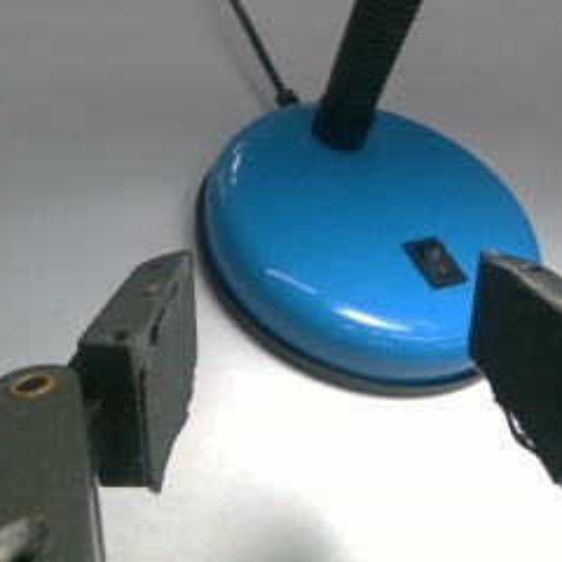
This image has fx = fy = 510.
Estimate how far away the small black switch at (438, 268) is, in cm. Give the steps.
Actual span ≈ 2.1 cm
Edge pixels: (418, 239), (451, 285)
Span in pixels = √((451 − 418)² + (285 − 239)²) = 57 px
Distance = focal length × actual span ÷ span in pixels = 510 × 2.1 ÷ 57 = 18.8 cm
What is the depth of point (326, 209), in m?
0.189
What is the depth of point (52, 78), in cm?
24.2
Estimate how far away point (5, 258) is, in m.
0.174
